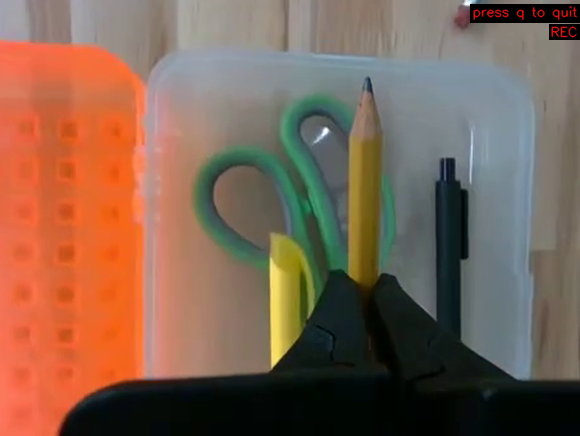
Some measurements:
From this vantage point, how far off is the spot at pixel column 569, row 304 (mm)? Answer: Approx. 170 mm
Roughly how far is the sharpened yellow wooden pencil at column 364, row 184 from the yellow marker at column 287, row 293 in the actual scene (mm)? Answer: Approx. 72 mm
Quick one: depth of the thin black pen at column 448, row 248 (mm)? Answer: Approx. 162 mm
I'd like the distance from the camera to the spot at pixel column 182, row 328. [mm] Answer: Approx. 175 mm
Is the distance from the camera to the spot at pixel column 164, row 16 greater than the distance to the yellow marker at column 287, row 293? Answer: Yes
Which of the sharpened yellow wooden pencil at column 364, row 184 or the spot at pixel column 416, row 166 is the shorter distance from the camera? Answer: The sharpened yellow wooden pencil at column 364, row 184
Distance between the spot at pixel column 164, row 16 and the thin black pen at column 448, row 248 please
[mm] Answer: Approx. 153 mm
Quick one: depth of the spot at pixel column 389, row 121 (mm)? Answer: Approx. 173 mm
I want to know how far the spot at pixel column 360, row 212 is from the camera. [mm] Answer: Approx. 94 mm
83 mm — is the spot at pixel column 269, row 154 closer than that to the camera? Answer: No
